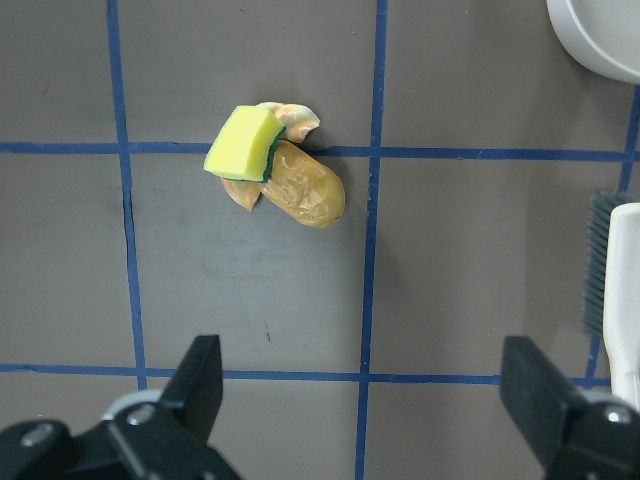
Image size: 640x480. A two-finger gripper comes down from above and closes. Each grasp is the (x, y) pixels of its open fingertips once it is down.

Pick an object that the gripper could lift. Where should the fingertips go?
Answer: [[238, 196], [287, 104]]

